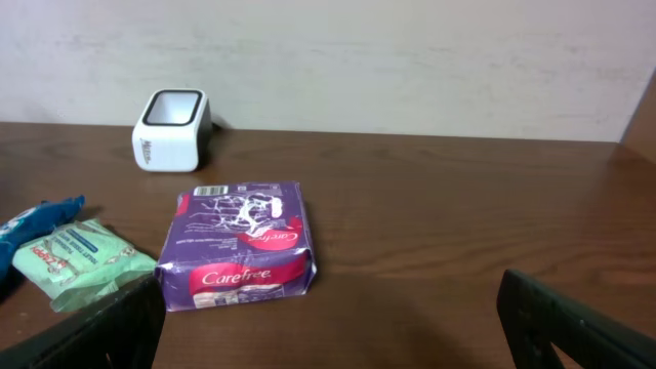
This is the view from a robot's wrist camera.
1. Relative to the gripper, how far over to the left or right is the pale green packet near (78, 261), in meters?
0.214 to the left
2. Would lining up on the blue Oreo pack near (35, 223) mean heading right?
no
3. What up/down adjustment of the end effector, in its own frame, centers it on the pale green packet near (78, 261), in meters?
0.109 down
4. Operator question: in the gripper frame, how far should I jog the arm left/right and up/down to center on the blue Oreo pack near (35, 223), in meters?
0.282 to the left, 0.097 down
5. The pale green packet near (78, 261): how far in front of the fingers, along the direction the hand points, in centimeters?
15.7
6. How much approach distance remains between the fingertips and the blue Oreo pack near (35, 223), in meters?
0.200
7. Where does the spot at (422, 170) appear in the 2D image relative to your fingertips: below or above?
above
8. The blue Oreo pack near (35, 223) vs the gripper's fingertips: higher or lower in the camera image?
higher
